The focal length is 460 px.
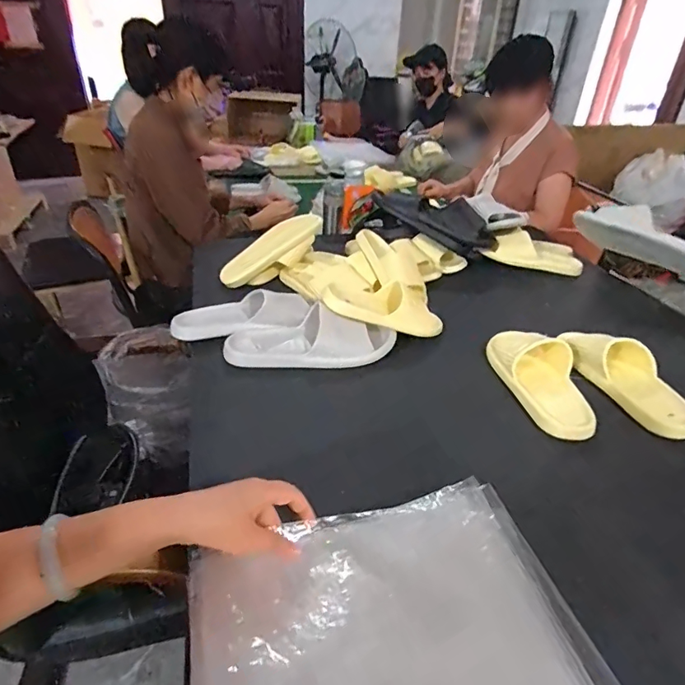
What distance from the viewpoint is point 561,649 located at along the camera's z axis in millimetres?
388

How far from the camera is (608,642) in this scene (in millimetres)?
469

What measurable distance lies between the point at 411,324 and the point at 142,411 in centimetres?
61.4

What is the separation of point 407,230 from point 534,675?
38.52 inches

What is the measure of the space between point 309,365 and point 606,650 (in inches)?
20.35

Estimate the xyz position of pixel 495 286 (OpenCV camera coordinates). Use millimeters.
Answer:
(373, -136, 1133)

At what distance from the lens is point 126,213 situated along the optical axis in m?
1.842

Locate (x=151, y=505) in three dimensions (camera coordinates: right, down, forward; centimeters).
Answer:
(-16.7, 14.3, 40.7)

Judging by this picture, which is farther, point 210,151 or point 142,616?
point 210,151

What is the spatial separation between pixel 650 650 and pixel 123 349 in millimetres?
1059

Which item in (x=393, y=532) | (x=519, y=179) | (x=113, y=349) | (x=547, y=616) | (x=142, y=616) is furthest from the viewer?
(x=519, y=179)

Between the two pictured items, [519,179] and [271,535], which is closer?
[271,535]

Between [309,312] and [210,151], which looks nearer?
[309,312]

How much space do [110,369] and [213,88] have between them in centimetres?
97.1

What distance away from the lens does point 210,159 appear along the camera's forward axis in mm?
2651

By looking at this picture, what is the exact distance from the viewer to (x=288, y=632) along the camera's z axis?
39.6 centimetres

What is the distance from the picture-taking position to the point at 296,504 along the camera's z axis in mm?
461

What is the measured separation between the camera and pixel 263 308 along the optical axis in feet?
2.720

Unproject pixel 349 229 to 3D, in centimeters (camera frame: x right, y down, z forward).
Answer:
(2.1, -34.2, 140.0)

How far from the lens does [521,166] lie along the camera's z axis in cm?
177.0

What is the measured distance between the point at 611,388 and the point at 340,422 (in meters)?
0.444

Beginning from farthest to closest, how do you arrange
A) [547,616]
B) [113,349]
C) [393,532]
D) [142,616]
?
1. [113,349]
2. [142,616]
3. [393,532]
4. [547,616]

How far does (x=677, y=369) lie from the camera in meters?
1.002
